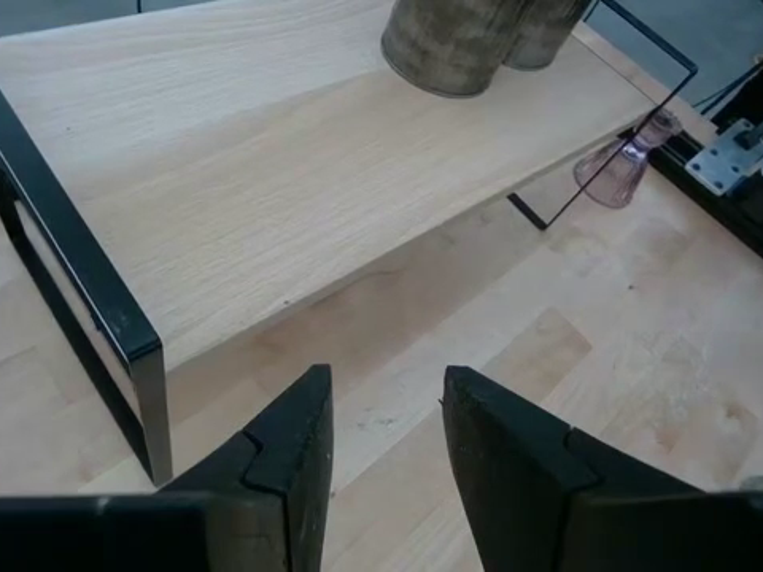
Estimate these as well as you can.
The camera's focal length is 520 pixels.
the black frame rail at (x=19, y=177) side-to-side offset relative to the gripper - 118mm left
TCP correction for the cylinder at (x=450, y=37) - 53mm right and 91mm up
the cylinder at (x=450, y=37) observed depth - 285mm
fingertip approach offset of the black frame rail at (x=19, y=177) - 80mm
the black frame rail at (x=19, y=177) vert. offset from the tool axis, wrist cam - 33mm up
